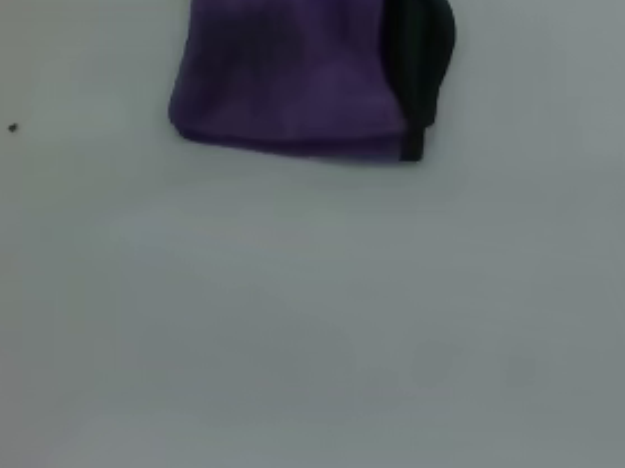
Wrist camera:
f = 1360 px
1. How far from the camera would you say pixel (301, 314) is, in mm? Roughly is fine.
Approximately 524 millimeters
2. How far from the camera would you say pixel (252, 328) is, in mm? Roughly is fine.
Approximately 521 millimeters
3. How far from the camera would you say pixel (328, 256) is, in mm? Roughly is fine.
Approximately 536 millimeters
4. How far from the camera would you say pixel (28, 43) is, in mm? Roughly is fine.
Approximately 600 millimeters
5. How far from the camera would you say pixel (532, 83) is, in mm? Roughly is fine.
Approximately 575 millimeters
6. How far from the camera would you say pixel (187, 328) is, in mm? Roughly is fine.
Approximately 523 millimeters
